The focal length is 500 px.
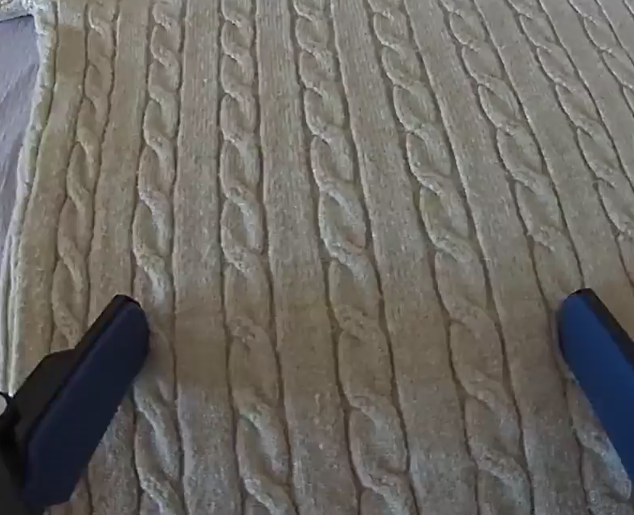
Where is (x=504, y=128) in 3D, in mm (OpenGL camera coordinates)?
(57, 38, -139)

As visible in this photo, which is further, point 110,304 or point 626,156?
point 626,156

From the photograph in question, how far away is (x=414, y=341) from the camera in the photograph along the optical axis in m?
0.116

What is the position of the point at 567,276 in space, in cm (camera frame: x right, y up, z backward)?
(6.5, -0.7, -11.8)

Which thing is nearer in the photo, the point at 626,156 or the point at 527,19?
the point at 626,156

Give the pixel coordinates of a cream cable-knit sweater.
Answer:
[358, 91]

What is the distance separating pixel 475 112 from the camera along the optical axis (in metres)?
0.142

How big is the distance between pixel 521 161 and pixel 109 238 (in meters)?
0.121

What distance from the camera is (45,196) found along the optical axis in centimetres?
13.6

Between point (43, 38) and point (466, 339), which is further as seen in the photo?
point (43, 38)

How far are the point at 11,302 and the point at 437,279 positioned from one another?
0.118 meters

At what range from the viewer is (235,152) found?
0.143 meters

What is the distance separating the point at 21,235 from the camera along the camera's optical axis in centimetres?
13.0

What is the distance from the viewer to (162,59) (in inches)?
6.36

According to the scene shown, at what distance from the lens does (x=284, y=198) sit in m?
0.135

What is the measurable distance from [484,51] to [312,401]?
0.413ft

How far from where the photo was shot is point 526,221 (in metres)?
0.126

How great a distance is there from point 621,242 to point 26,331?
16.6 centimetres
